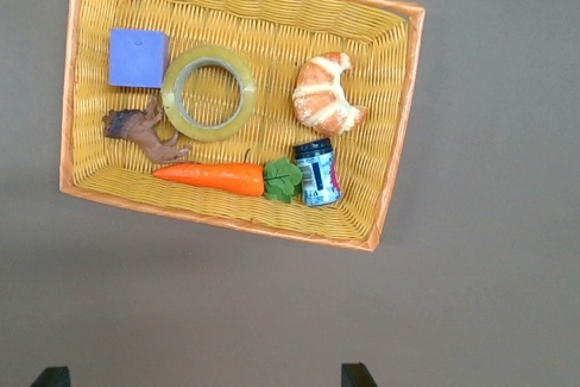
True or false: the yellow basket at (x=276, y=20) is not smaller than the purple cube at (x=138, y=52) in real life?
true
Which word should not go in the gap of 'in real life, the tape is ___ than the purple cube at (x=138, y=52)', bigger or smaller?
smaller
Does a rightward nudge carry the tape toward the centre or away from the centre of the image?
toward the centre
If the tape were slid sideways to the farther side edge of the photo, which edge would it reach, left or right?
right
